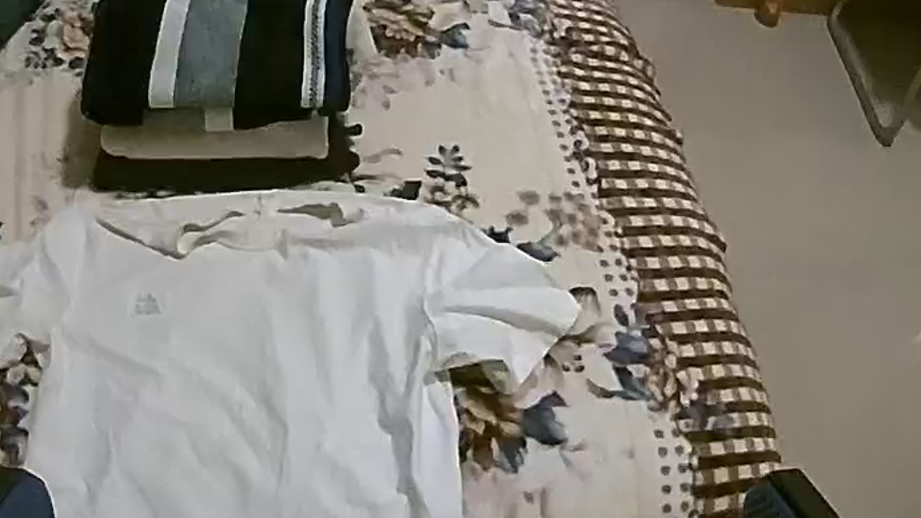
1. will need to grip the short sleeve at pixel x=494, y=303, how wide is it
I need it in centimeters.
16.1 centimeters wide.
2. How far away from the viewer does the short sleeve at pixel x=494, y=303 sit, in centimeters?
It's about 87.9 centimeters away.
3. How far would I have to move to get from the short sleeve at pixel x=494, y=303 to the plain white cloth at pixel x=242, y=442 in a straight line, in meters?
I get 0.303 meters.
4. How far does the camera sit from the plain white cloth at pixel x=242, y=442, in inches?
Close to 30.8 inches.
